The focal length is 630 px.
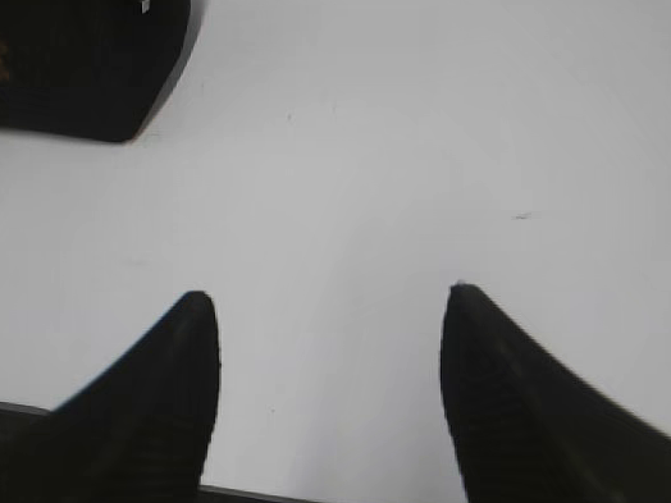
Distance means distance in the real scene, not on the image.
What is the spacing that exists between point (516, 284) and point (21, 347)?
11.04 inches

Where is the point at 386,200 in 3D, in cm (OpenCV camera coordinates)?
(3.2, -3.3, 39.8)

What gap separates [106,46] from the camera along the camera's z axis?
37.6 centimetres

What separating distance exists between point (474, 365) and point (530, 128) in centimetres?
35.7

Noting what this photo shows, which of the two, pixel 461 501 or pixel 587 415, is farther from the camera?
pixel 461 501

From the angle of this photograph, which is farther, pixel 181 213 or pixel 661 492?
pixel 181 213

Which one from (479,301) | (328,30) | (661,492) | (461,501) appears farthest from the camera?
(328,30)

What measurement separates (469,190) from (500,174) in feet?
0.081

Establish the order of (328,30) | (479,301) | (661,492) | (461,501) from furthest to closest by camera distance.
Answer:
(328,30), (461,501), (479,301), (661,492)

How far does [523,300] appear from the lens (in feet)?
1.196

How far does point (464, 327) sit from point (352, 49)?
0.392 m

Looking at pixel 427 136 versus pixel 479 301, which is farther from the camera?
pixel 427 136

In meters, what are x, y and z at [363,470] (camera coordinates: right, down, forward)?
(0.014, 0.108, 0.322)

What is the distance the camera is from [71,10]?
0.351 meters

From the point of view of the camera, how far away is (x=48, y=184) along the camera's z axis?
406 millimetres

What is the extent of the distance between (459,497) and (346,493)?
55 mm

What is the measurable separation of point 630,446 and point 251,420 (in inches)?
11.01

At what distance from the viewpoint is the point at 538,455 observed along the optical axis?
76mm

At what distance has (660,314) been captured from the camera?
1.181ft

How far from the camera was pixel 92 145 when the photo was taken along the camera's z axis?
421mm

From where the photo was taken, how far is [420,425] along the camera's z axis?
33.2 centimetres

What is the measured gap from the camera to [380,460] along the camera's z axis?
0.324 meters

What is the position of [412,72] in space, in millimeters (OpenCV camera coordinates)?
(57, -131, 450)
